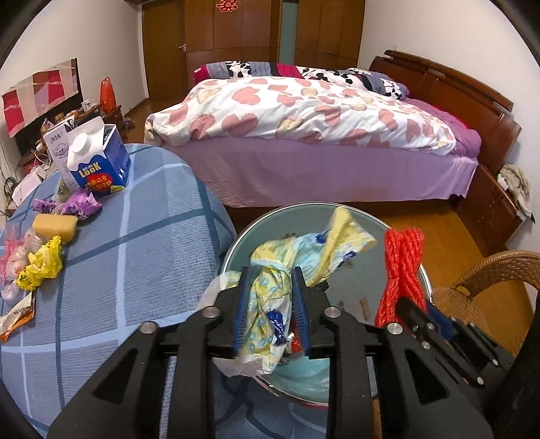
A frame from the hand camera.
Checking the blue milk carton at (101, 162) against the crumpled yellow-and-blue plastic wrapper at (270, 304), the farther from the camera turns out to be the blue milk carton.
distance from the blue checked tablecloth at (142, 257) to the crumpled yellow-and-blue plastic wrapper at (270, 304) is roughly 13.8 cm
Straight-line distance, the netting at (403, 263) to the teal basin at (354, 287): 15.5 cm.
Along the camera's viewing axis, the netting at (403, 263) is 16.0 cm out.
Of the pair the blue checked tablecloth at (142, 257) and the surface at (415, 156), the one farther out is the surface at (415, 156).
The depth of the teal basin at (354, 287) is 30.0 cm.
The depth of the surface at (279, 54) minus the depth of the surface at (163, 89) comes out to -61.2 cm.
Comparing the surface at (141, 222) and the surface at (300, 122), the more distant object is the surface at (300, 122).
